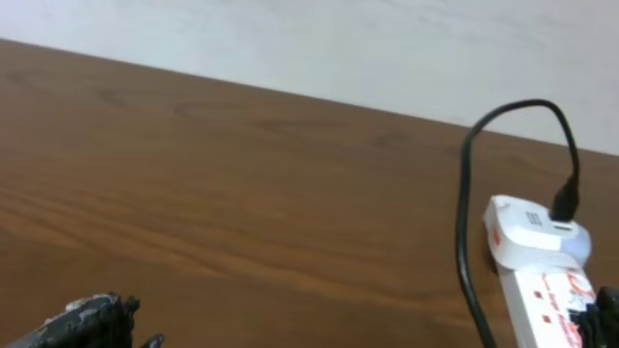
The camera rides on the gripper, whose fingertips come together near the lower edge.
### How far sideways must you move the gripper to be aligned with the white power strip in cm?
right 14 centimetres

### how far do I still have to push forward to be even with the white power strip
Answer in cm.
21 centimetres

